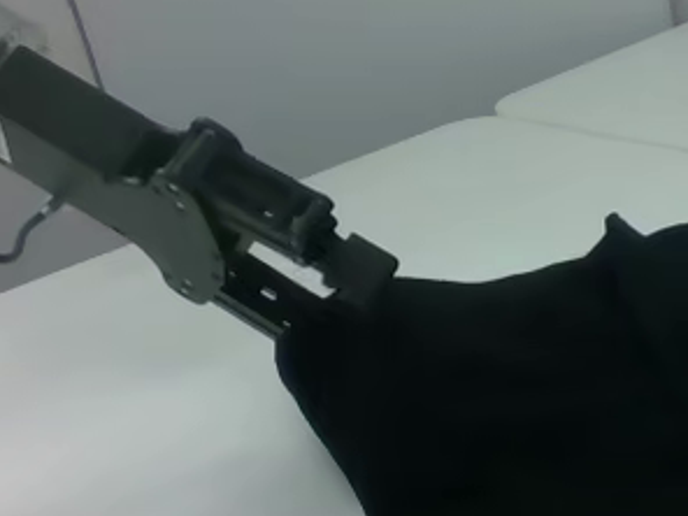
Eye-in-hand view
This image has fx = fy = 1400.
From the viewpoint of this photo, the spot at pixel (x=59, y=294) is 0.761 m away.
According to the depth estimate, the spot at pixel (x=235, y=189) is 0.448 m from the camera.
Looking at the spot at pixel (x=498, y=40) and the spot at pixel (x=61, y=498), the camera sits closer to the spot at pixel (x=61, y=498).
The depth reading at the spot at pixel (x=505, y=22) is 0.950 m.
